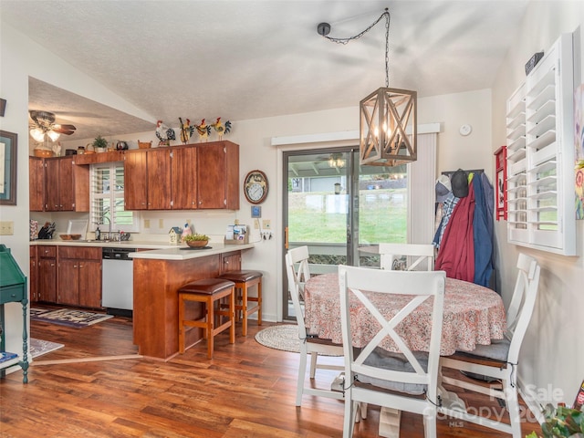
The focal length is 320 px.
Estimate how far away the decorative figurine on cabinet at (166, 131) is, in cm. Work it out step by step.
Edge pixels: (161, 120), (161, 145)
Real span ≈ 33.8 cm
Apparent span = 145 − 120 = 25 px
Distance = focal length × real span ÷ apparent span = 320 × 33.8 ÷ 25 = 432.6 cm
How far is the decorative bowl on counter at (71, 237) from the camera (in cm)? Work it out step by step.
Edge pixels: (59, 236), (81, 236)
Real span ≈ 33.6 cm
Apparent span = 81 − 59 = 22 px
Distance = focal length × real span ÷ apparent span = 320 × 33.6 ÷ 22 = 488.7 cm
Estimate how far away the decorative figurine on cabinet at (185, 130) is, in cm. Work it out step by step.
Edge pixels: (186, 118), (188, 142)
Real span ≈ 31.7 cm
Apparent span = √((188 − 186)² + (142 − 118)²) = 24 px
Distance = focal length × real span ÷ apparent span = 320 × 31.7 ÷ 24 = 422.7 cm
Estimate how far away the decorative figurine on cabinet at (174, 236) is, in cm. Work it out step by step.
Edge pixels: (175, 226), (175, 244)
Real span ≈ 23.1 cm
Apparent span = 244 − 226 = 18 px
Distance = focal length × real span ÷ apparent span = 320 × 23.1 ÷ 18 = 410.7 cm
